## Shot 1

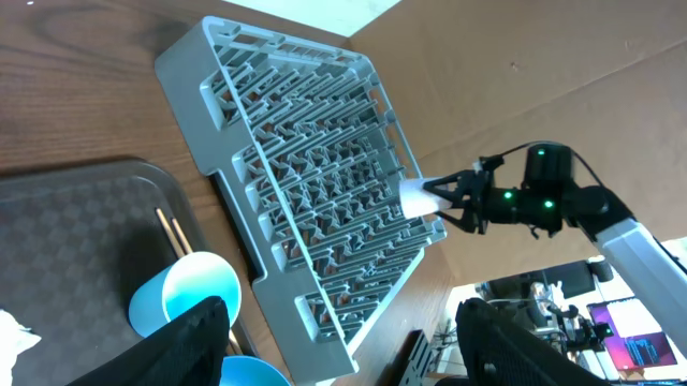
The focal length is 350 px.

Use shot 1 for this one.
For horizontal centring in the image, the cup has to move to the right.
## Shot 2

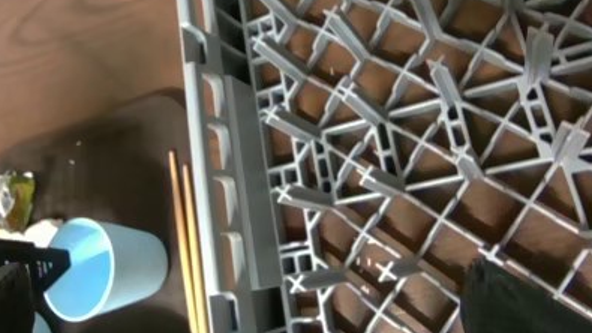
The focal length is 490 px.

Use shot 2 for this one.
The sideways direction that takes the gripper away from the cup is right.
